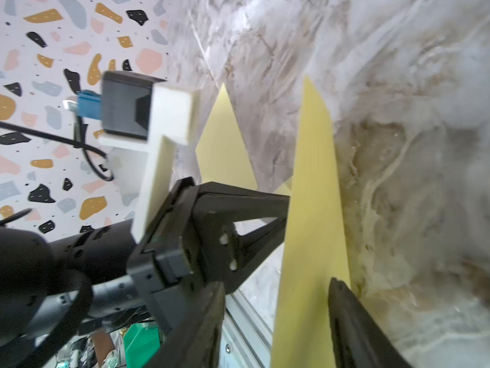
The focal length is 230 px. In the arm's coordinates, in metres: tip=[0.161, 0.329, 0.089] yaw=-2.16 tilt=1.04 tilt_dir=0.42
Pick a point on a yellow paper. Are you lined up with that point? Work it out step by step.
Yellow paper: pixel (307, 289)
Going straight down, the gripper lands at: (377, 256)
Gap right in the picture ≈ 0.013 m, ignoring height (the point only appears left of the landing spot because of the viewpoint)
Gap up in the picture ≈ 0.006 m, ignoring height (the point only appears below the landing spot because of the viewpoint)
Picture right, in the arm's axes = (cos(yaw), sin(yaw)) = (cos(-2.16), sin(-2.16)) = (-0.556, -0.831)
Picture up, in the arm's axes = (-sin(yaw), cos(yaw)) = (0.831, -0.556)
Move = gap right * picture right + gap up * picture up = 0.013 * (-0.556, -0.831) + 0.006 * (0.831, -0.556) = (-0.002, -0.014) m
Target = tip + move = (0.161, 0.329) + (-0.002, -0.014) = (0.159, 0.315) m
Length of the move = sqrt((-0.002)^2 + (-0.014)^2) = 0.014 m
Lined up (within 0.02 m)? 0.014 < 0.02, so yes
